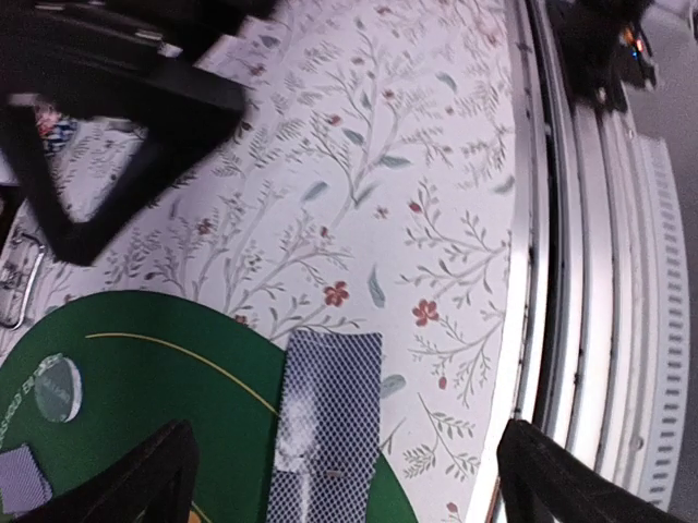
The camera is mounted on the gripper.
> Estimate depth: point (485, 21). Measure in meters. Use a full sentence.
The range from the camera to point (485, 21) is 0.34 meters.
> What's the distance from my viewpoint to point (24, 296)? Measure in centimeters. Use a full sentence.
Along the camera's viewing axis, point (24, 296) is 28 centimeters out.
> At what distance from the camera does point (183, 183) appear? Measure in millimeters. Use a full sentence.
The distance between the lens and point (183, 183) is 306 millimeters.
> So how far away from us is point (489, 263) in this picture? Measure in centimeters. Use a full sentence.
The depth of point (489, 263) is 25 centimeters.
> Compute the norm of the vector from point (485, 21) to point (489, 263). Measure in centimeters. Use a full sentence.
In the real scene, point (485, 21) and point (489, 263) are separated by 29 centimeters, point to point.
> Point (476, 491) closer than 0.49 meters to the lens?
yes
